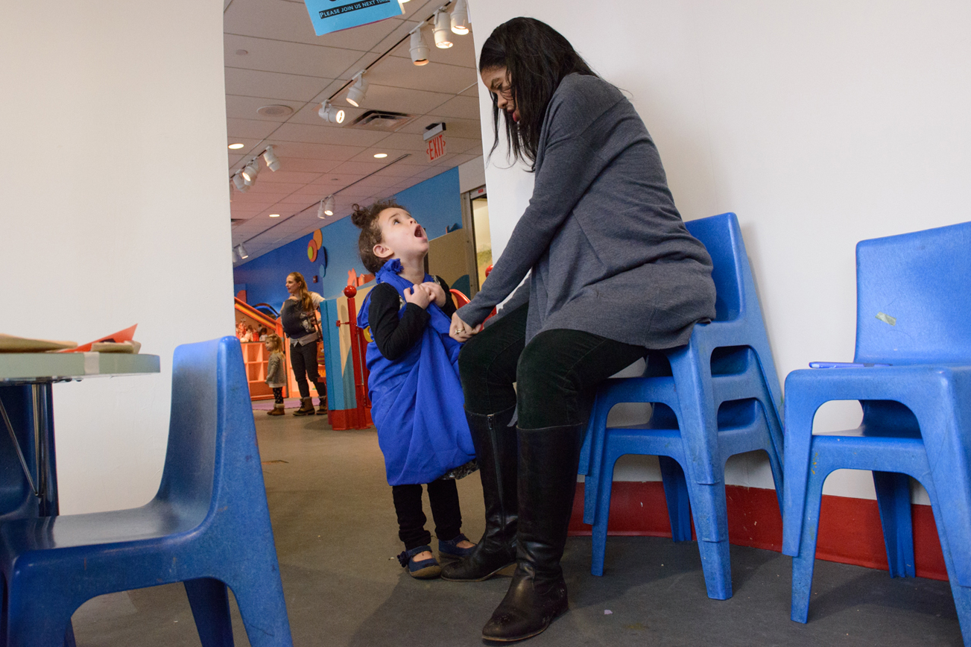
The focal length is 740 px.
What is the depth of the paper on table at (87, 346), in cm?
93.2
